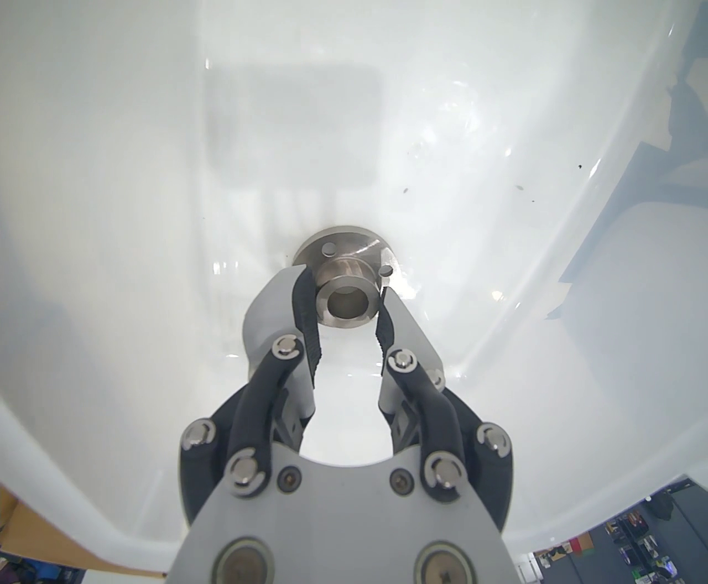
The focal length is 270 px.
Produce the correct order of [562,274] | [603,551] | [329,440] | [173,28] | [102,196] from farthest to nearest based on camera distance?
[603,551]
[329,440]
[562,274]
[102,196]
[173,28]

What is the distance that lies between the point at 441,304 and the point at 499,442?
93 mm

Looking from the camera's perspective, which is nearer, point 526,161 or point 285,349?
point 285,349

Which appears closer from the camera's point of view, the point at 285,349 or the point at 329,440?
the point at 285,349

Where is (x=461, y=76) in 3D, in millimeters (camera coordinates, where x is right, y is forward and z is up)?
(44, 95, 83)

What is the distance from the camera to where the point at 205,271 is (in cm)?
13.4

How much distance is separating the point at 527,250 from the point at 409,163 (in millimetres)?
82

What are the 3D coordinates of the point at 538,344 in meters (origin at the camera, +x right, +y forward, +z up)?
(0.135, 0.179, -0.034)

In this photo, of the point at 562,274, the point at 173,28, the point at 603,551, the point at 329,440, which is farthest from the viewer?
the point at 603,551

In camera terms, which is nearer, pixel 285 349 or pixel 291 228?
pixel 285 349

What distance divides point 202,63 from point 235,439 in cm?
12.3

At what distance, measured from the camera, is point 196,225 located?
12.0cm

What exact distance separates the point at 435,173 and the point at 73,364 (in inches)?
8.78

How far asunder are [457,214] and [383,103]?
0.059 meters

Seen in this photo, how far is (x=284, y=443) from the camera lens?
7.4cm

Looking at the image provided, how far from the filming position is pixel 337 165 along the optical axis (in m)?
0.110

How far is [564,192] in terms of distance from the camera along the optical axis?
0.399 ft

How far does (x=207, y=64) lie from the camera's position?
89 millimetres

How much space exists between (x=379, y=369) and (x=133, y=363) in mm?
163

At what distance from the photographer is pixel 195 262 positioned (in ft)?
0.428

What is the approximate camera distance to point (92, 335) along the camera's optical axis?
0.497ft

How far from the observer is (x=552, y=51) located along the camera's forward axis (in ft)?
0.298

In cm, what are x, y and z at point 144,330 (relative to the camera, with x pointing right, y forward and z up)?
(-11.9, 15.2, -2.1)
